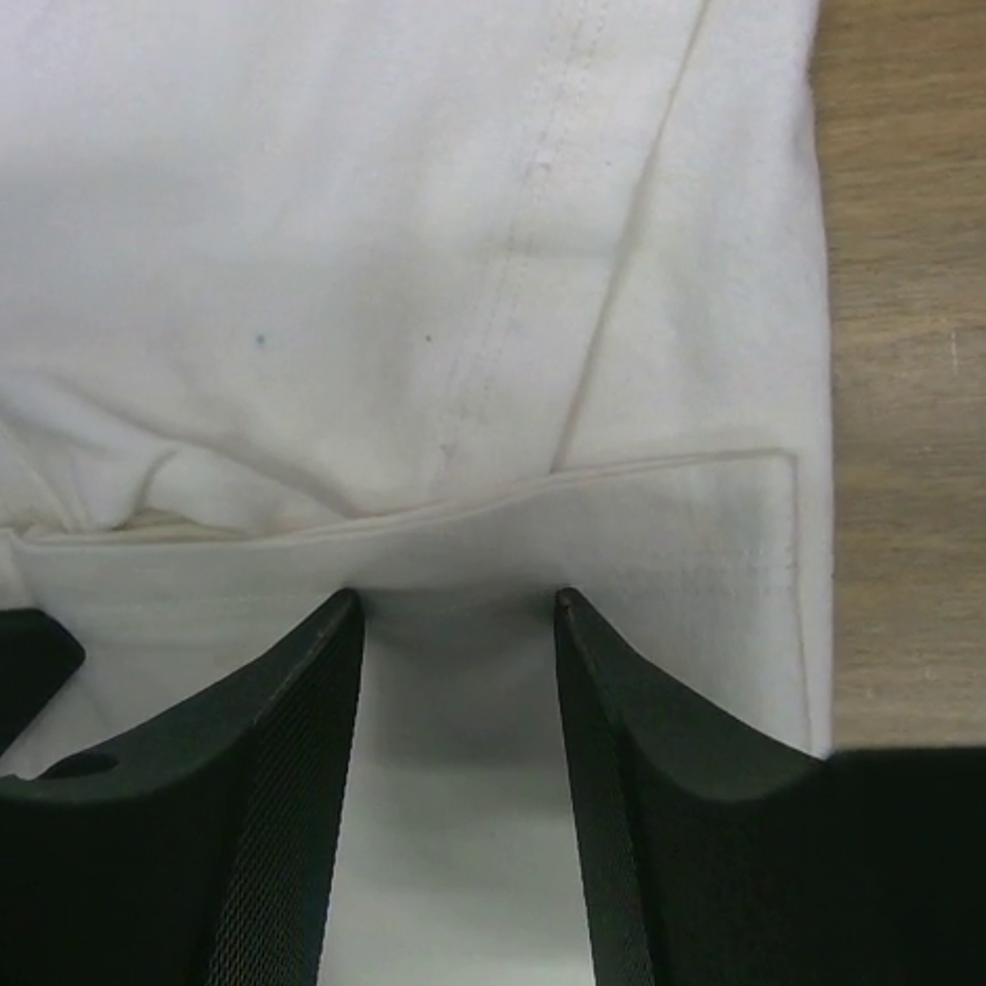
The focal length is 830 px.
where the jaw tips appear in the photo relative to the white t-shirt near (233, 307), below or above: Below.
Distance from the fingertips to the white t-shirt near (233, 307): 3 inches.
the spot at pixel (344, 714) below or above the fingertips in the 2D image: Below.
